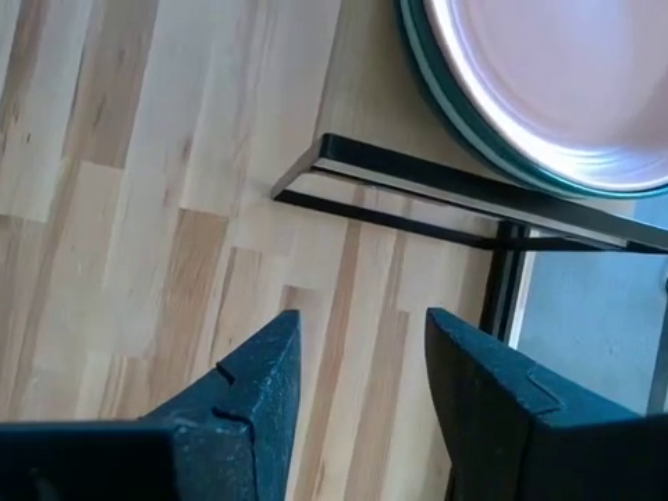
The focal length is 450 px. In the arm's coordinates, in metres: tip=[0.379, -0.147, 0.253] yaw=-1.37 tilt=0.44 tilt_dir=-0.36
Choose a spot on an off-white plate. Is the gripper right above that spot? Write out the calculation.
Off-white plate: at (611, 84)
Going straight down, the gripper lands at: (258, 276)
Gap right in the picture ≈ 0.152 m
Gap up in the picture ≈ 0.102 m
Picture right, in the arm's axes = (cos(yaw), sin(yaw)) = (cos(-1.37), sin(-1.37)) = (0.199, -0.980)
Picture up, in the arm's axes = (-sin(yaw), cos(yaw)) = (0.980, 0.199)
Move = gap right × picture right + gap up × picture up = 0.152 × (0.199, -0.980) + 0.102 × (0.980, 0.199) = (0.130, -0.129) m
New position = tip + move = (0.379, -0.147) + (0.130, -0.129) = (0.509, -0.276) m
Distance to move = √(0.130² + (-0.129)²) = 0.183 m
Lined up (within 0.02 m)? 0.183 ≥ 0.02, so no
